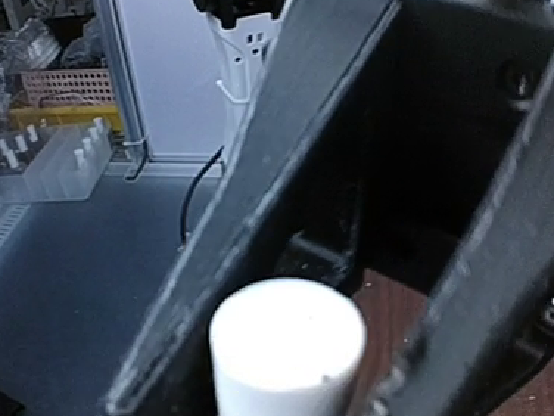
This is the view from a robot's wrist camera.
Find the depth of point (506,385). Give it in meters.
0.074 m

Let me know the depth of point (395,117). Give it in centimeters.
9.2 cm

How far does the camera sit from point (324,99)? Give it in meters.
0.065 m

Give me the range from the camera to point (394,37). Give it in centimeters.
7.8 cm

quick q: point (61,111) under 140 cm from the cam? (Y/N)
Y

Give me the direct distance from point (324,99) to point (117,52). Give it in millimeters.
758 mm

